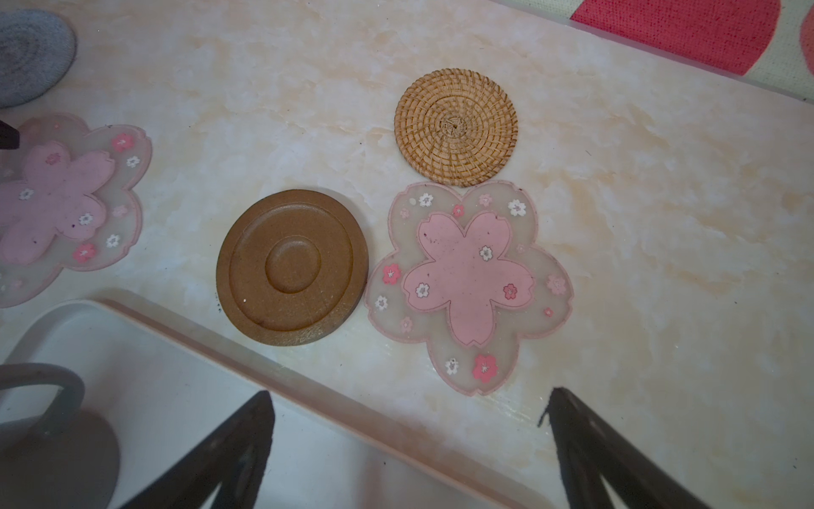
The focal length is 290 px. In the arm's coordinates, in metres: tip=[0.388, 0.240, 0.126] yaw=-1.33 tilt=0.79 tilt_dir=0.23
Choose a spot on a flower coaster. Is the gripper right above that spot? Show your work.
Flower coaster: pixel (470, 290)
Spot straight below the gripper: (406, 379)
Offset right in the picture ≈ 0.047 m
Offset up in the picture ≈ 0.058 m
Picture right, in the arm's axes = (cos(yaw), sin(yaw)) = (cos(-1.33), sin(-1.33)) = (0.238, -0.971)
Picture up, in the arm's axes = (-sin(yaw), cos(yaw)) = (0.971, 0.238)
Move = offset right × picture right + offset up × picture up = 0.047 × (0.238, -0.971) + 0.058 × (0.971, 0.238) = (0.068, -0.032) m
New position = tip + move = (0.388, 0.240) + (0.068, -0.032) = (0.456, 0.208) m
Length of the move = √(0.068² + (-0.032)²) = 0.075 m
Lined up (within 0.02 m)? 0.075 ≥ 0.02, so no
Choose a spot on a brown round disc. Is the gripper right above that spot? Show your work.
Brown round disc: pixel (292, 260)
Spot straight below the gripper: (406, 379)
Offset right in the picture ≈ -0.088 m
Offset up in the picture ≈ 0.076 m
Picture right, in the arm's axes = (cos(yaw), sin(yaw)) = (cos(-1.33), sin(-1.33)) = (0.238, -0.971)
Picture up, in the arm's axes = (-sin(yaw), cos(yaw)) = (0.971, 0.238)
Move = offset right × picture right + offset up × picture up = -0.088 × (0.238, -0.971) + 0.076 × (0.971, 0.238) = (0.053, 0.104) m
New position = tip + move = (0.388, 0.240) + (0.053, 0.104) = (0.441, 0.344) m
Length of the move = √(0.053² + 0.104²) = 0.117 m
Lined up (within 0.02 m)? 0.117 ≥ 0.02, so no
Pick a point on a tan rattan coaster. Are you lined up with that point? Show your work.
Tan rattan coaster: pixel (456, 119)
Spot straight below the gripper: (406, 379)
Offset right in the picture ≈ 0.041 m
Offset up in the picture ≈ 0.199 m
Picture right, in the arm's axes = (cos(yaw), sin(yaw)) = (cos(-1.33), sin(-1.33)) = (0.238, -0.971)
Picture up, in the arm's axes = (-sin(yaw), cos(yaw)) = (0.971, 0.238)
Move = offset right × picture right + offset up × picture up = 0.041 × (0.238, -0.971) + 0.199 × (0.971, 0.238) = (0.203, 0.008) m
New position = tip + move = (0.388, 0.240) + (0.203, 0.008) = (0.591, 0.248) m
Length of the move = √(0.203² + 0.008²) = 0.203 m
Lined up (within 0.02 m)? 0.203 ≥ 0.02, so no
